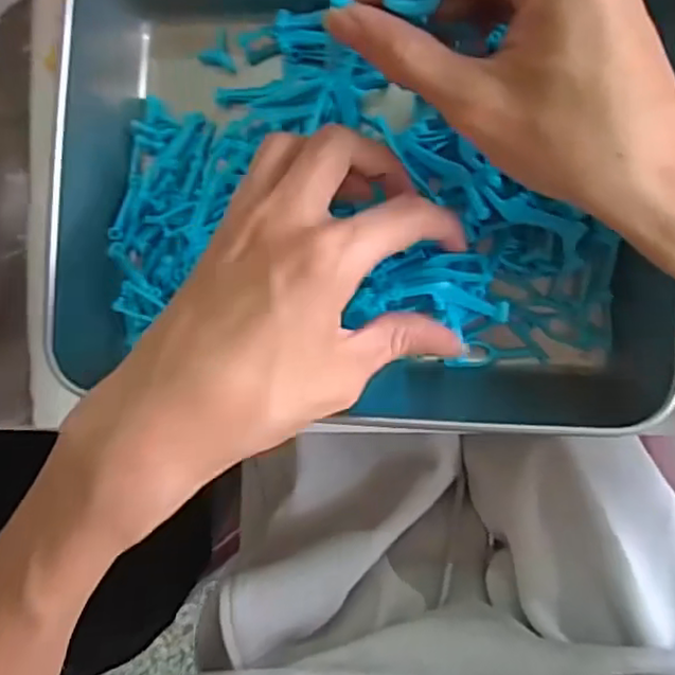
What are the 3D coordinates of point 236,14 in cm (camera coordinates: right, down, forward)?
(-5.0, -16.3, 31.0)

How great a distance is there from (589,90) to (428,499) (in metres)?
0.26

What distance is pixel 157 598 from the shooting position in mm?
644

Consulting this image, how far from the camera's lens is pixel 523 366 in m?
0.31

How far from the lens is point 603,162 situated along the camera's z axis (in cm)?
19.2

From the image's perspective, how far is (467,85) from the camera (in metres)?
0.20

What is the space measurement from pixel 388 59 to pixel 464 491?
29.4 cm

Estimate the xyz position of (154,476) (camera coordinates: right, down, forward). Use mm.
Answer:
(-57, 41, 217)

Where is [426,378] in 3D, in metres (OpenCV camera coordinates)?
(0.042, 0.016, 0.312)

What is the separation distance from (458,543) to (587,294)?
7.82 inches

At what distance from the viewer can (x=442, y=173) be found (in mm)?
282

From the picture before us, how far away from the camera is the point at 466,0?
8.75 inches

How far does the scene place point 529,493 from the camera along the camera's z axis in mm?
394

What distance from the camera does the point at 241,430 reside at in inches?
8.72

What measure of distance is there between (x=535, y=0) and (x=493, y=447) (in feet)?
0.90

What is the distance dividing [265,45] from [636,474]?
1.042 feet

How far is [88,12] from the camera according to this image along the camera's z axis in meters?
0.28
